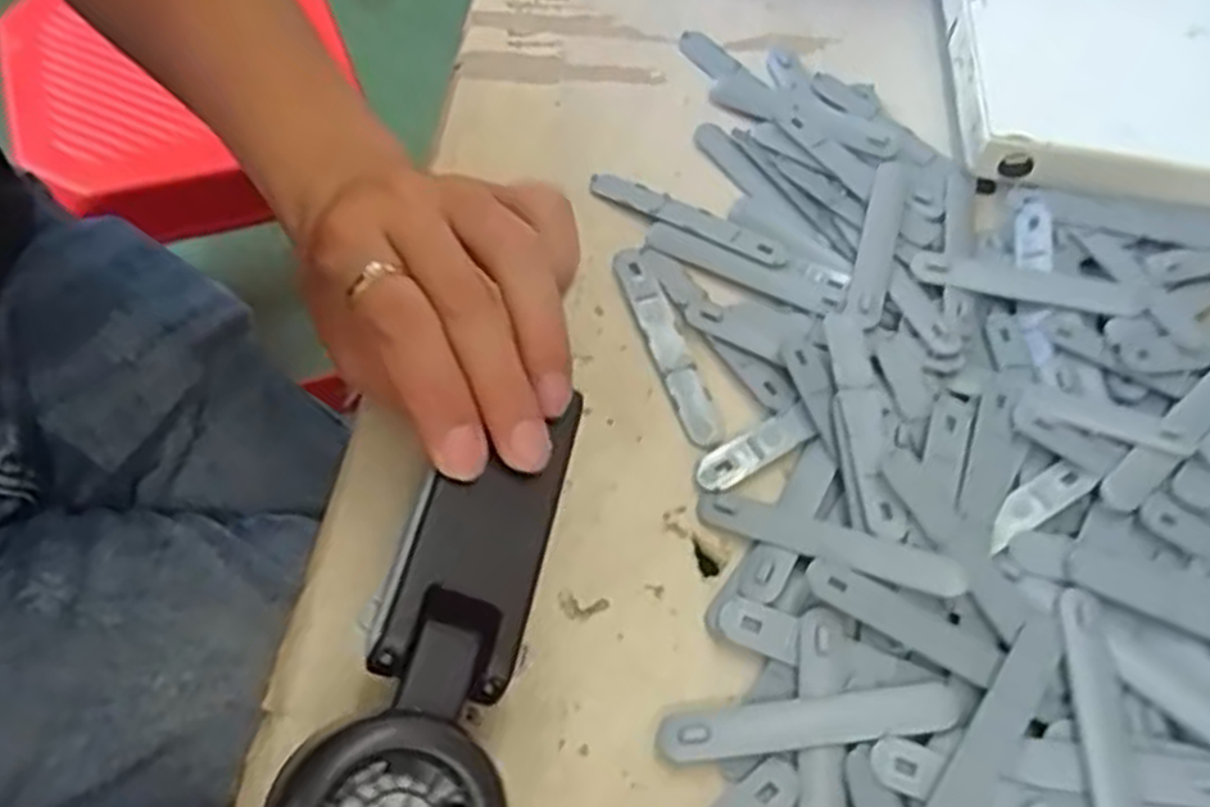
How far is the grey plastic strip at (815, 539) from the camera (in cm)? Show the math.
Edges: (699, 503), (967, 585)
True size ≈ 9.8 cm
Size in the image = √((967 − 699)² + (585 − 503)²) = 280 px
Focal length ≈ 960 px
Distance from the camera = focal length × true size / size in the image = 960 × 9.8 / 280 = 33.6 cm
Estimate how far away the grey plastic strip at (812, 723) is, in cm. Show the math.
Edges: (657, 742), (969, 703)
True size ≈ 10.0 cm
Size in the image = √((969 − 657)² + (742 − 703)²) = 314 px
Distance from the camera = focal length × true size / size in the image = 960 × 10.0 / 314 = 30.6 cm
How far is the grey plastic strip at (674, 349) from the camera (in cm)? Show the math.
Edges: (625, 250), (712, 447)
True size ≈ 8.7 cm
Size in the image = √((712 − 625)² + (447 − 250)²) = 215 px
Distance from the camera = focal length × true size / size in the image = 960 × 8.7 / 215 = 38.8 cm
